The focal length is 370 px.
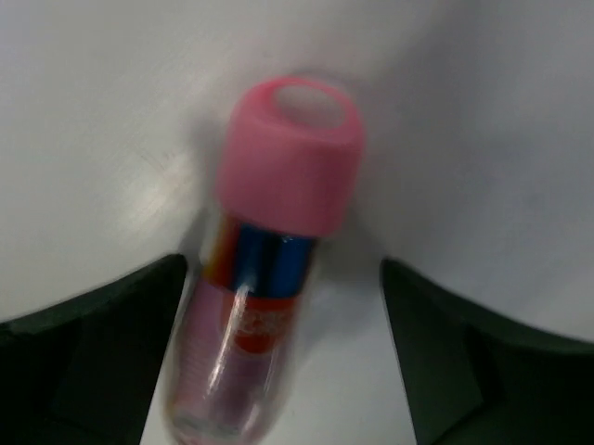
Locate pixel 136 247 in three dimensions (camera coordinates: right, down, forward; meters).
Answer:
(-0.068, 0.009, 0.154)

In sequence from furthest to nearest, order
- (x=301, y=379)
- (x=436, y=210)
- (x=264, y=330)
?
1. (x=301, y=379)
2. (x=436, y=210)
3. (x=264, y=330)

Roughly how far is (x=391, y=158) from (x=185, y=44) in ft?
0.28

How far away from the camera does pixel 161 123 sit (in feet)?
0.45

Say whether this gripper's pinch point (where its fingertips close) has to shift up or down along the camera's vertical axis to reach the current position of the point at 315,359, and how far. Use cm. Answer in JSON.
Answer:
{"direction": "down", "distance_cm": 4.6}

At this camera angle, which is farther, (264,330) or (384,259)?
(384,259)

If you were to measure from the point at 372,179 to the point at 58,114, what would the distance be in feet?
0.40

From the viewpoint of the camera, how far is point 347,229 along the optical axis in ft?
0.48

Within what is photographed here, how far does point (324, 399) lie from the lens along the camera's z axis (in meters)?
0.18

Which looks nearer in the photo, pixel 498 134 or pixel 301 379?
pixel 498 134

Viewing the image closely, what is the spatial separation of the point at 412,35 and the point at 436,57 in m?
0.01

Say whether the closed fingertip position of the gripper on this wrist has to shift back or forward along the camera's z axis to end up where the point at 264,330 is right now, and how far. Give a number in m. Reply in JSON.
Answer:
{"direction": "back", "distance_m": 0.026}

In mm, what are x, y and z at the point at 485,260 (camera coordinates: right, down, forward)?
(78, 14, 150)

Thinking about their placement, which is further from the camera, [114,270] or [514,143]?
[114,270]

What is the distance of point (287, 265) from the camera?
121 millimetres

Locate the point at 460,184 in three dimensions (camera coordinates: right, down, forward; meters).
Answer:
(0.063, -0.016, 0.141)

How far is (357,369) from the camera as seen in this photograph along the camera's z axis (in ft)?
0.56

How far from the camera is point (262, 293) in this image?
0.12m

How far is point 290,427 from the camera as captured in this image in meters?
0.18

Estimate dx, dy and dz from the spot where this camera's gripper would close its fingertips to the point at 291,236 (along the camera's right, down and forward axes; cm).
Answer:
(0.4, -1.3, -3.0)

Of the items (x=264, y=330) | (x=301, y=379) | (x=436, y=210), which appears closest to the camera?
(x=264, y=330)

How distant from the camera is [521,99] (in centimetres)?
13.0

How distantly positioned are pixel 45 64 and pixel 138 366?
113 millimetres

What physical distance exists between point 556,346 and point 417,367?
5.3cm

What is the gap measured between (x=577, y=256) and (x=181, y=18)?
0.18 meters

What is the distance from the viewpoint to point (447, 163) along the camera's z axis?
138 millimetres

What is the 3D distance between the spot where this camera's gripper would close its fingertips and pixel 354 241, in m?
0.03
